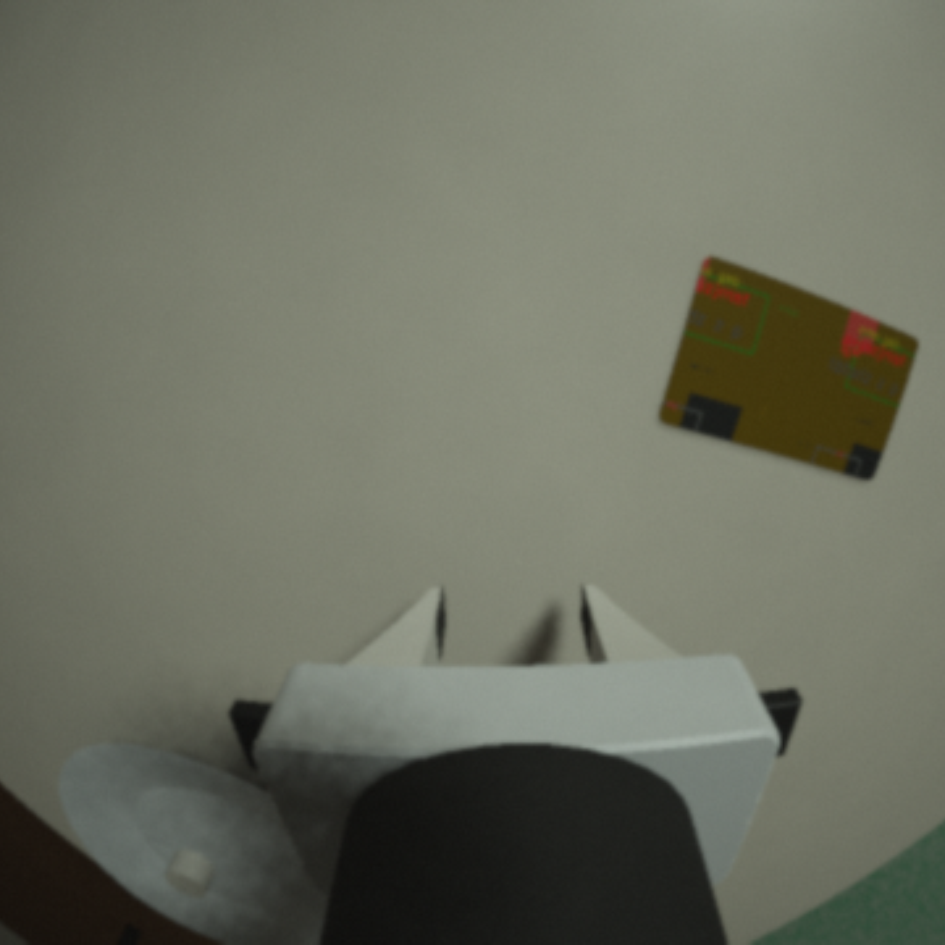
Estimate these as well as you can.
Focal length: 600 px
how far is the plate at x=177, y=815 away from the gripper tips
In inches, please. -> 9
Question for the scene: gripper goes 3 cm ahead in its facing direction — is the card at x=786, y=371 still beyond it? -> no
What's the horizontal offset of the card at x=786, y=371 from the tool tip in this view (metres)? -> right: 0.09
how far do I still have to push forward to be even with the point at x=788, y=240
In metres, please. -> 0.02
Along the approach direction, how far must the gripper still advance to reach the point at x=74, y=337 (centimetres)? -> 2
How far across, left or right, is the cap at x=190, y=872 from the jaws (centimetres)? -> left: 18
